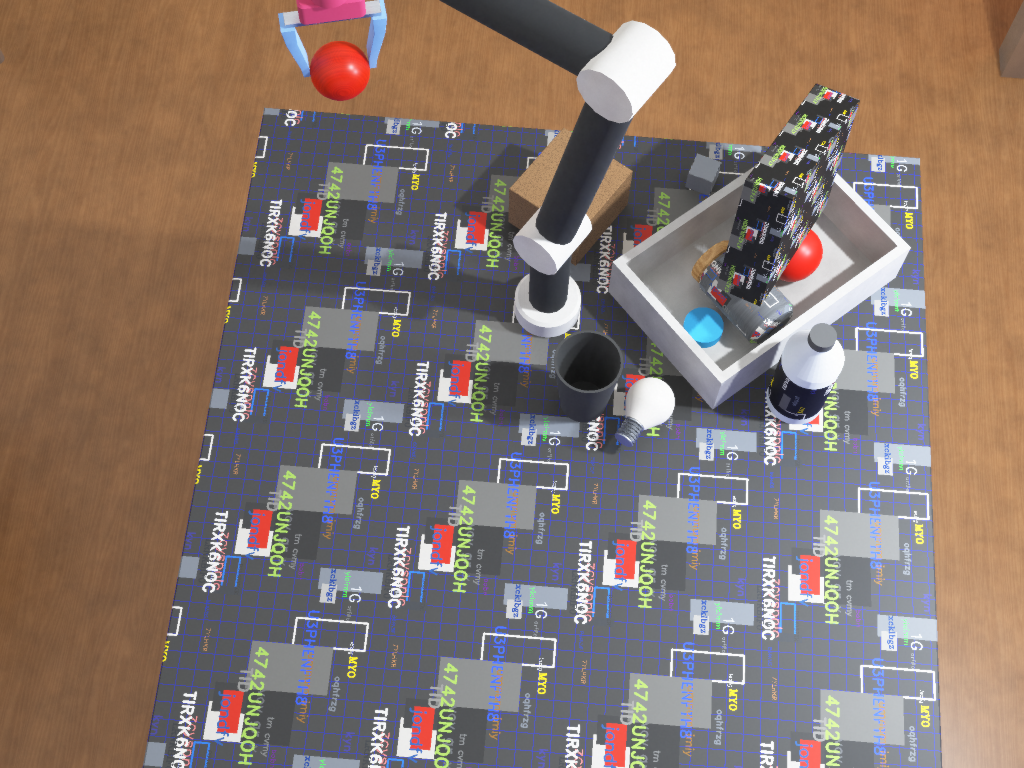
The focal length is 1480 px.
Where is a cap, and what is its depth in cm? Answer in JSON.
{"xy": [704, 326], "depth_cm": 180.0}
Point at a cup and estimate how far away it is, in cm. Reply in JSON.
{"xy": [586, 371], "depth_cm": 176.4}
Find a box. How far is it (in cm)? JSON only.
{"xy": [786, 194], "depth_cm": 158.3}
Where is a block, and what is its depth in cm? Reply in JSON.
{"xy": [703, 174], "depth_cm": 187.3}
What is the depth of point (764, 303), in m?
1.755
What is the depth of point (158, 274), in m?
2.785
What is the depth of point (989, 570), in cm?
256.4
